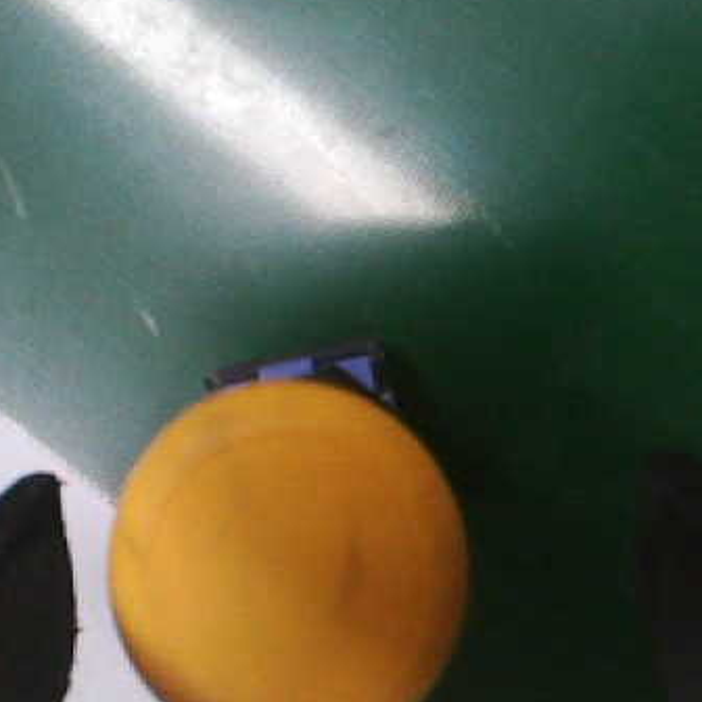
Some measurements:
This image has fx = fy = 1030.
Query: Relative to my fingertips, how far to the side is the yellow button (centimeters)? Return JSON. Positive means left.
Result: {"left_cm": 0.8}
